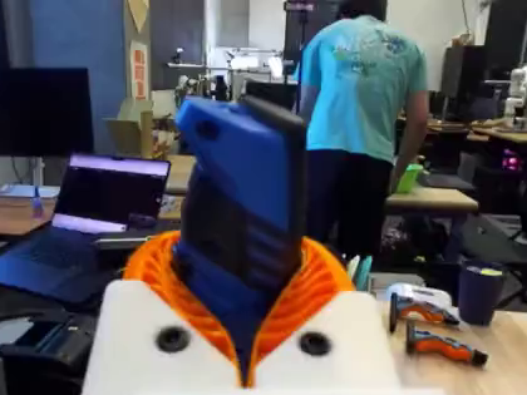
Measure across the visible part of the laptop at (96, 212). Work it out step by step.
Physical size ≈ 37.9 cm
Edge pixels: (27, 291), (143, 159)
Apparent size = √((143 − 27)² + (291 − 159)²) = 176 px
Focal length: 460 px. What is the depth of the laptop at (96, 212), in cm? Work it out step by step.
Depth = focal length × physical size / apparent size = 460 × 37.9 / 176 = 99.1 cm
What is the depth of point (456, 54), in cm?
546.5
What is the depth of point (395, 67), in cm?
164.2
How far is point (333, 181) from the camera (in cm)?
172.0
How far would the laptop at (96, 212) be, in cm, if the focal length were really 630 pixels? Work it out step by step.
Depth = focal length × physical size / apparent size = 630 × 37.9 / 176 = 135.7 cm
